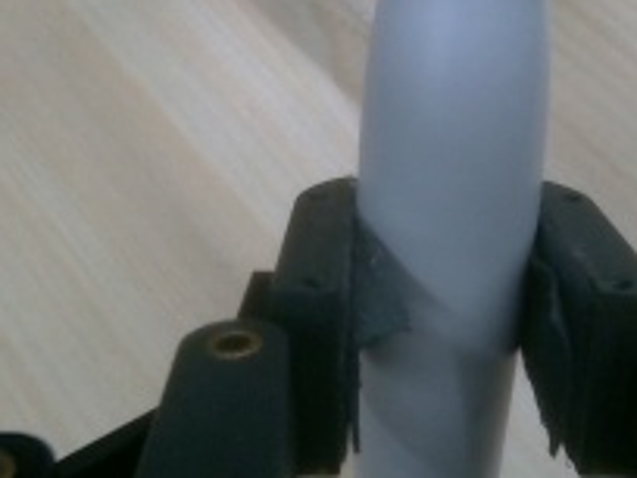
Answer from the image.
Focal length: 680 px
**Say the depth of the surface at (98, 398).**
20.8 cm

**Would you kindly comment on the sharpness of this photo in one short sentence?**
The photo is somewhat soft and blurry.

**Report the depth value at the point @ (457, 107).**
7.6 cm

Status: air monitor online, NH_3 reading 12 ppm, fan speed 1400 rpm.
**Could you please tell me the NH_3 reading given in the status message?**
12 ppm

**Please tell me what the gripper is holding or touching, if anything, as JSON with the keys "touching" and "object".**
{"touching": true, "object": "smooth, pale grey or whitish rounded cylindrical object"}

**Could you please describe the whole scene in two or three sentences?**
A smooth, pale grey or whitish rounded object stands between two dark gripper fingers. Behind it is a light surface with a wood-grain pattern. Part of the gripper's dark linkage, with a brass-coloured fitting, shows at the lower left.

